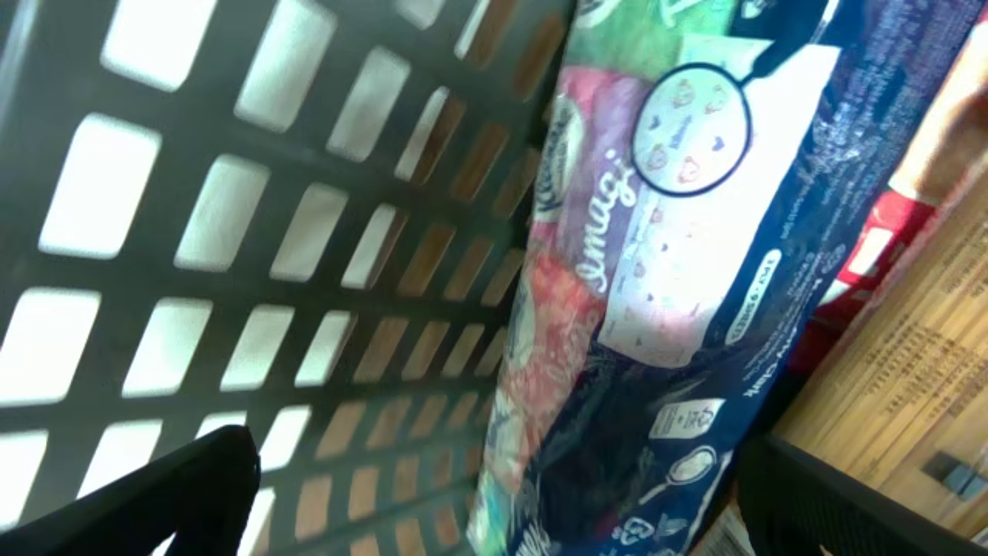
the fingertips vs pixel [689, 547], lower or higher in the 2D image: Higher.
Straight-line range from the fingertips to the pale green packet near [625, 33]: 93 mm.
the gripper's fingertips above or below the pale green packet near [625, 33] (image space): Below.
